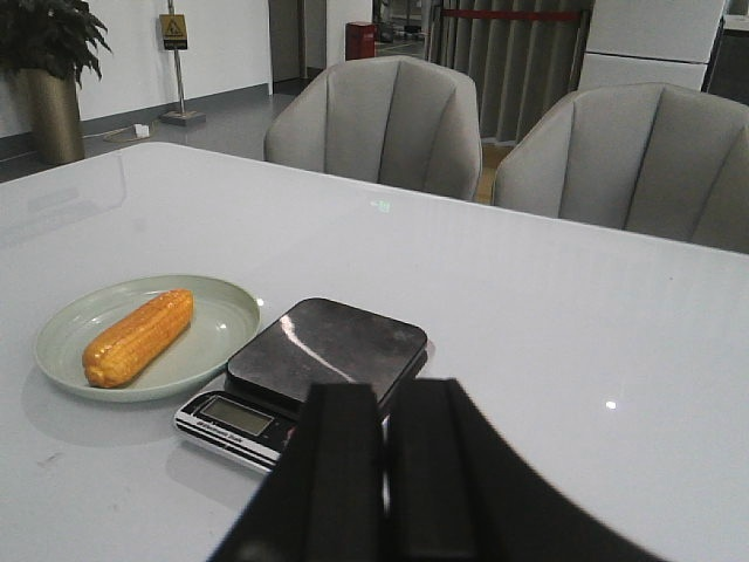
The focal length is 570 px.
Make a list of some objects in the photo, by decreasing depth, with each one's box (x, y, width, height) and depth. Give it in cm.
gray chair: [264, 56, 217, 144], 124.3 cm
gray chair: [493, 83, 256, 170], 105.3 cm
light green plate: [35, 275, 226, 127], 58.8 cm
orange corn cob: [82, 289, 112, 99], 47.8 cm
black digital scale: [174, 299, 253, 173], 44.1 cm

